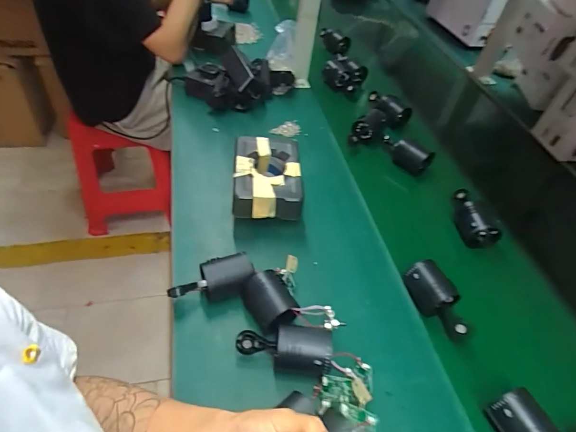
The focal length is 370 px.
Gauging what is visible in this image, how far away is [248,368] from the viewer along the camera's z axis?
0.472 m

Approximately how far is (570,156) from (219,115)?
0.814m

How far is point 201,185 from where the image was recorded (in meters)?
0.997

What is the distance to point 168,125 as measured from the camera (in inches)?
46.44

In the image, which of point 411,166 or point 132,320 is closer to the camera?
point 411,166

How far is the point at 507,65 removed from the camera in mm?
1145

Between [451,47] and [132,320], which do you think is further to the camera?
[451,47]

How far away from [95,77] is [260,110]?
654 mm

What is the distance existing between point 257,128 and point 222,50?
37.9cm

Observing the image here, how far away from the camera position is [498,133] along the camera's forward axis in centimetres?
112.5

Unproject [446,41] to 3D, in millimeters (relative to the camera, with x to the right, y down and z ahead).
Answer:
(699, -772, 1675)

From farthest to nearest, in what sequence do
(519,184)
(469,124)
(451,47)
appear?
1. (451,47)
2. (469,124)
3. (519,184)

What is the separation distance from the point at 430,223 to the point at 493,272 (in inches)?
8.51

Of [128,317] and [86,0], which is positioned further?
[128,317]

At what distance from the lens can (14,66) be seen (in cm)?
170.6

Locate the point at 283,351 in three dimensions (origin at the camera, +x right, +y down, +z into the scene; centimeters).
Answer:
(-0.5, 16.1, 44.5)

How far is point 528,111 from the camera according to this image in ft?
3.441

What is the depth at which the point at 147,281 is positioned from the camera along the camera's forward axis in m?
1.369

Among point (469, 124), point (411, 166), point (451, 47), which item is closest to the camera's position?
point (411, 166)

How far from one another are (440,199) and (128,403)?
2.338 feet

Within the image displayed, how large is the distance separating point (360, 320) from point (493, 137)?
2.863 ft

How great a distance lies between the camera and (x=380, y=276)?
58.3 cm

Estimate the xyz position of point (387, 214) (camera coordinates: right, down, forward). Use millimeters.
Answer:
(236, -3, 894)
